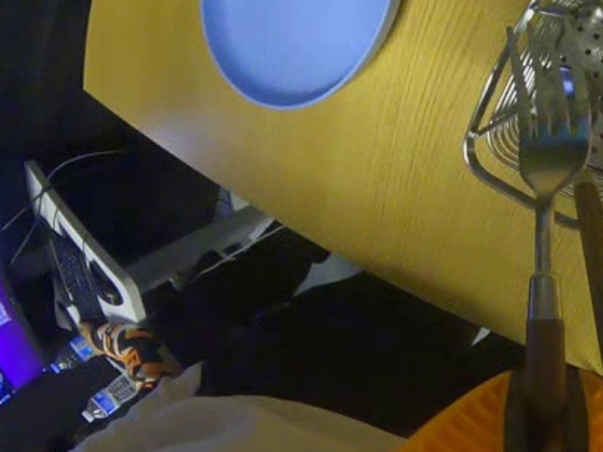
How far from the camera would you say the surface at 418,191 is, in m? No need to be exact.
From the viewpoint of this photo, the surface at 418,191 is 0.35 metres away.

Which of the surface at 167,170 or the surface at 186,2 is the shorter distance from the camera?
For the surface at 167,170 versus the surface at 186,2, closer to the camera is the surface at 186,2.

Depth reading at the surface at 532,242, in m? No need to be exact.
The range from the camera to the surface at 532,242 is 0.30 metres.

For this image, determine the depth of the surface at 448,96. (in m) No need to be exact.
The surface at 448,96 lies at roughly 0.30 metres from the camera.

So how far away from us is the surface at 401,251 in this picture, in m? No need to be exact.
In this image, the depth of the surface at 401,251 is roughly 0.39 metres.

Tell me the distance between the camera and the surface at 383,191. (in m) No need to be exact.
The camera sees the surface at 383,191 at a depth of 0.37 metres.

